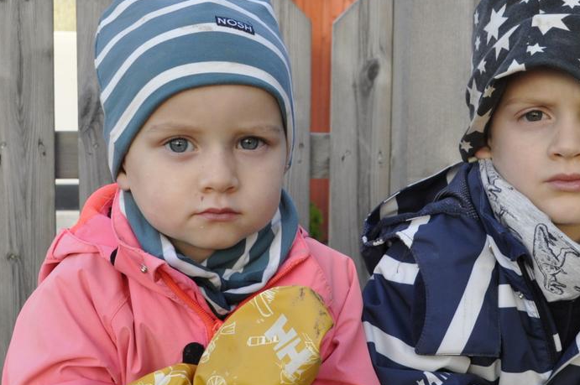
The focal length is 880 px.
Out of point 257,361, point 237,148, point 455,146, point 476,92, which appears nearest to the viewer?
point 257,361

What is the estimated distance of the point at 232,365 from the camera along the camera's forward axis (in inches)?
48.5

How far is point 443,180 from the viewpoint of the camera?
1.90 metres

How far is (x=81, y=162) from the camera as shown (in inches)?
92.2

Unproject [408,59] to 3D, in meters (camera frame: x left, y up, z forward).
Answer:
(-0.33, 0.38, 2.47)

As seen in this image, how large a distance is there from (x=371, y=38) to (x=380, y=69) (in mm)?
92

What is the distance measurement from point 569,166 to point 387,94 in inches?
39.0

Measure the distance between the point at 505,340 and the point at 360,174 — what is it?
1.00 meters

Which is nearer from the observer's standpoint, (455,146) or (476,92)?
(476,92)

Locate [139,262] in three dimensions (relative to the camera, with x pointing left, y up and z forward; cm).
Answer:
(25, -12, 148)

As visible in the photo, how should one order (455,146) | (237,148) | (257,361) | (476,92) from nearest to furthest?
(257,361) → (237,148) → (476,92) → (455,146)

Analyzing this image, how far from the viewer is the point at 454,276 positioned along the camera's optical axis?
1620 millimetres

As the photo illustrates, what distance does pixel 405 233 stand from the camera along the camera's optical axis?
1.71 metres

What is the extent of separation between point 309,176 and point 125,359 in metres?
1.12

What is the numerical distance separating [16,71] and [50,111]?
0.13m

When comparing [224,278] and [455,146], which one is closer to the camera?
[224,278]

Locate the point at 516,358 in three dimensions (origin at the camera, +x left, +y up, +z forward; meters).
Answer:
(-0.43, -0.31, 1.62)

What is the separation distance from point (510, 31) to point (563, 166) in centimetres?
29

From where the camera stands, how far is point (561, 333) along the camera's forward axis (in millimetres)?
1680

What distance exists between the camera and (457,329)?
157cm

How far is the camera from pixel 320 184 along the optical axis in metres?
7.02

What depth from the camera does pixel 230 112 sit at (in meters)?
1.44

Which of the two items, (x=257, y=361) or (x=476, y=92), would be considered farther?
(x=476, y=92)
